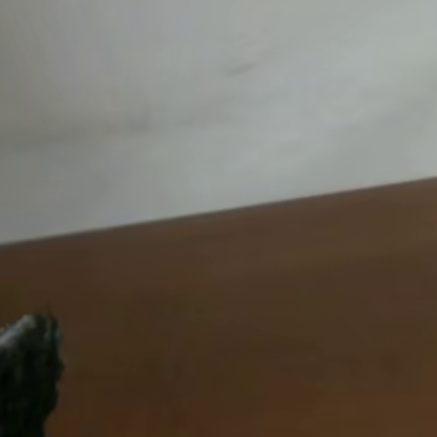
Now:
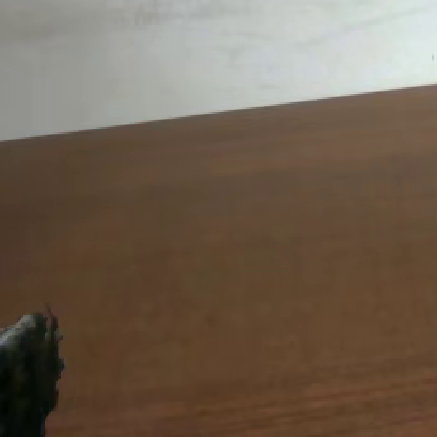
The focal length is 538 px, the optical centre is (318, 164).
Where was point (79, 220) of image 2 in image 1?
[77, 328]
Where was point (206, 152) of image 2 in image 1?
[199, 254]
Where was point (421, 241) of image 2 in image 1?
[406, 346]
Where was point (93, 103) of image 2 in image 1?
[88, 205]
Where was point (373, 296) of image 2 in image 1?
[363, 404]
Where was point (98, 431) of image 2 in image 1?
out of view
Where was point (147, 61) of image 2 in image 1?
[142, 166]
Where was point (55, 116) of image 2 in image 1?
[50, 218]
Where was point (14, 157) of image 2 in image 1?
[9, 261]
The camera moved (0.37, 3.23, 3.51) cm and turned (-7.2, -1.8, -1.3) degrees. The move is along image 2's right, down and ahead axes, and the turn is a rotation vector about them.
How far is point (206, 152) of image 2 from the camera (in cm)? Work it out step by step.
Match in image 1: (199, 254)
Lens distortion: small
Corrected for the turn = (199, 254) rotated by (7.2, 1.8, 1.3) degrees = (217, 183)
Parallax in y = 183 − 152 = 31 px
Pixels from centre = 183 − 164 = 19 px
Depth = (focal length × move down − pixels from centre × move ahead) / parallax = (538 × 3.23 − 19 × 3.51) / 31 = (1737.74 − 66.69) / 31 = 1671.05 / 31 = 53.9 cm
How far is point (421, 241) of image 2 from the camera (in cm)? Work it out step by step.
Match in image 1: (406, 346)
Lens distortion: small
Corrected for the turn = (406, 346) rotated by (7.2, 1.8, 1.3) degrees = (417, 276)
Parallax in y = 276 − 241 = 35 px
Pixels from centre = 276 − 164 = 112 px
Depth = (focal length × move down − pixels from centre × move ahead) / parallax = (538 × 3.23 − 112 × 3.51) / 35 = (1737.74 − 393.12) / 35 = 1344.62 / 35 = 38.4 cm
